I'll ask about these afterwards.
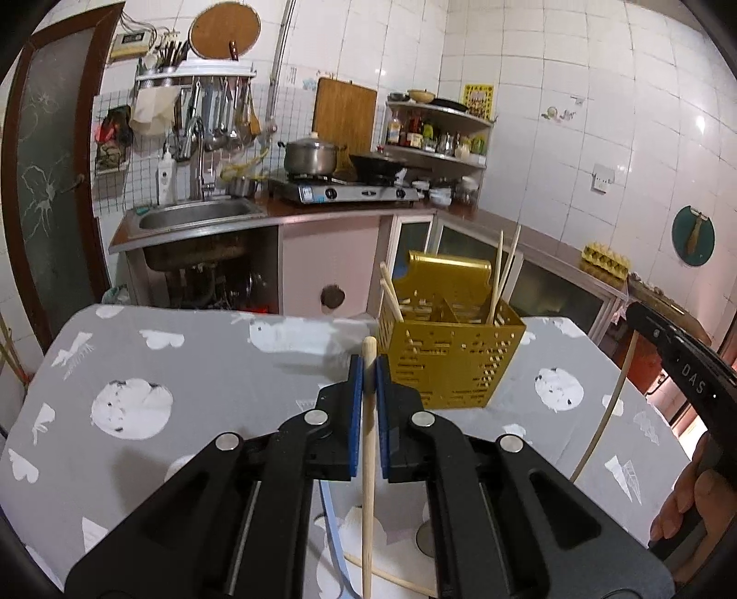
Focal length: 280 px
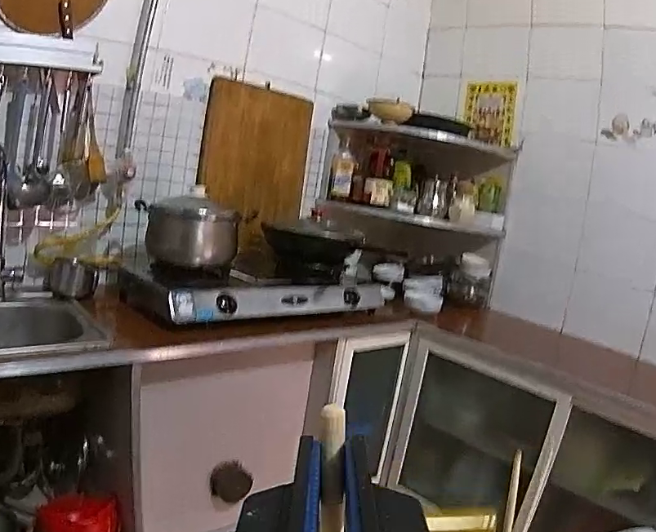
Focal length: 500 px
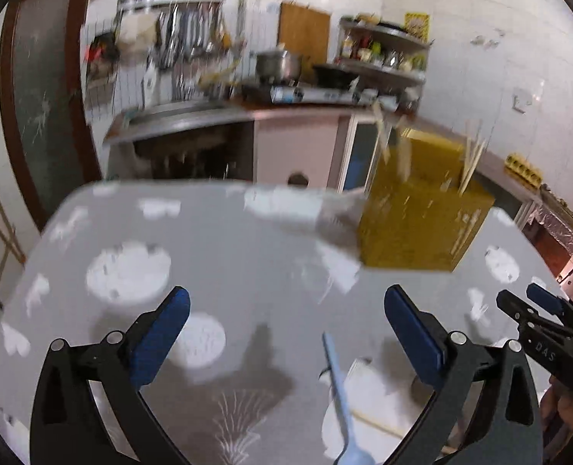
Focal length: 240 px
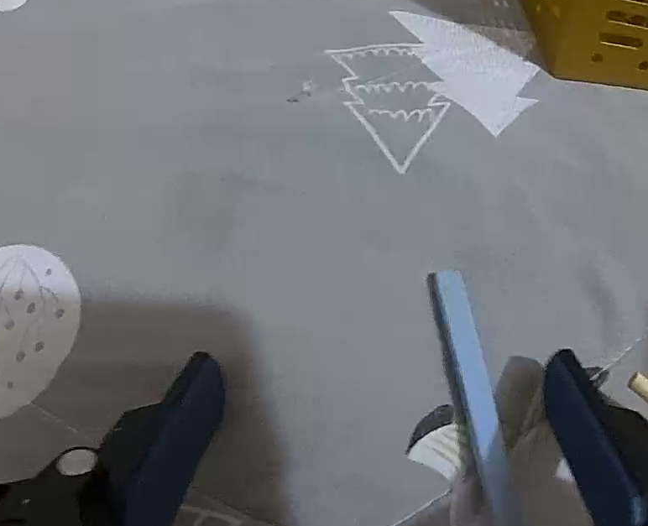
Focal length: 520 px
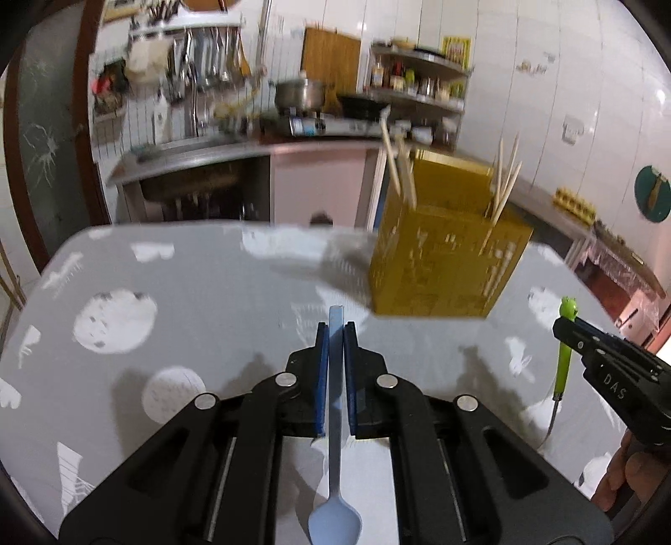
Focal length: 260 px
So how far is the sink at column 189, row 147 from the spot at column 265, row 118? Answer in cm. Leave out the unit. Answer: 42.6
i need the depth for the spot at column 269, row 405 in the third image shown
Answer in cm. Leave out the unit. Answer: 16.1
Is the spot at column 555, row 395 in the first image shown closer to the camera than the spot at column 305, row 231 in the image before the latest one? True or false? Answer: False
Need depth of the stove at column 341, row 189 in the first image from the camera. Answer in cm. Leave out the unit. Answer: 115.5
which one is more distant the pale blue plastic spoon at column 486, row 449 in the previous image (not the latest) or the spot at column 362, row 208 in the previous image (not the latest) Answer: spot at column 362, row 208 in the previous image (not the latest)
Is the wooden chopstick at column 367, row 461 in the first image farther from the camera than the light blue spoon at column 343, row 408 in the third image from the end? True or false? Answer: False
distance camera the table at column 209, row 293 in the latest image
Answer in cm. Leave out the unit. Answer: 26.4
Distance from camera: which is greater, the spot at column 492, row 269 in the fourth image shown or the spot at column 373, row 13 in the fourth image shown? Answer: spot at column 373, row 13 in the fourth image shown
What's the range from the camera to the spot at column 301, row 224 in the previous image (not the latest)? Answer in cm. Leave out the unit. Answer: 14.6
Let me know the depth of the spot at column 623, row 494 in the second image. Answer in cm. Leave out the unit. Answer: 109.3
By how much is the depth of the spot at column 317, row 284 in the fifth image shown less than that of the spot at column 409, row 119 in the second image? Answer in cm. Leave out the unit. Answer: 153.9
